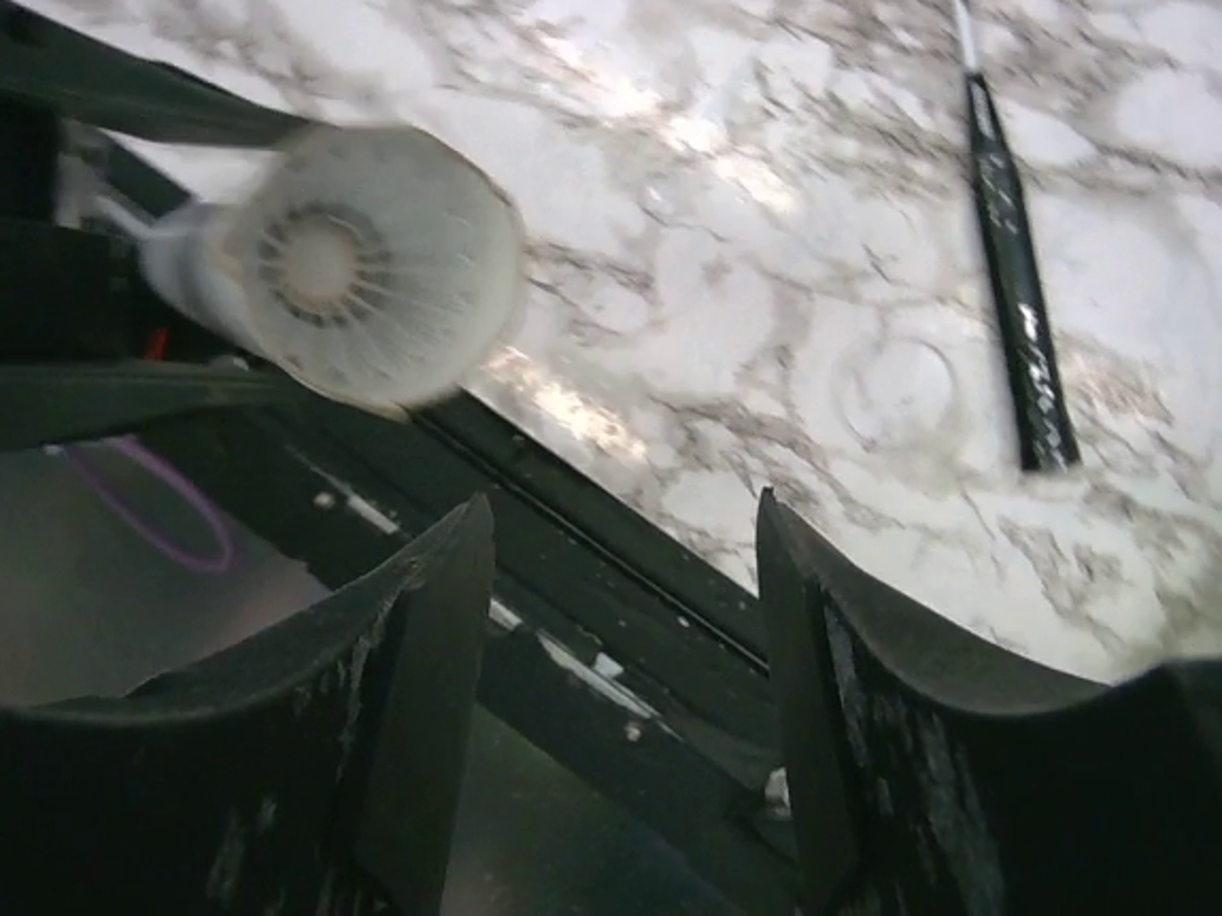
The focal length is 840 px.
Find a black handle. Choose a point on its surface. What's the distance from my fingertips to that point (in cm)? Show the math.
Where the fingertips would meet: pixel (621, 521), depth ≈ 14.9 cm
Black handle: pixel (1048, 447), depth ≈ 42.1 cm
Forward = object depth - fingertip depth = 42.1 - 14.9 = 27.2 cm
Right of the fingertips ≈ 20.5 cm
Down from the fingertips ≈ -0.1 cm
Straight-line distance = √(forward² + right² + down²) = √(27.2² + 20.5² + (-0.1)²) = 34.1 cm
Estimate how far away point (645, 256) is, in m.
0.477
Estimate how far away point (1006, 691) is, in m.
0.066
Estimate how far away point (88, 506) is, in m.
0.559
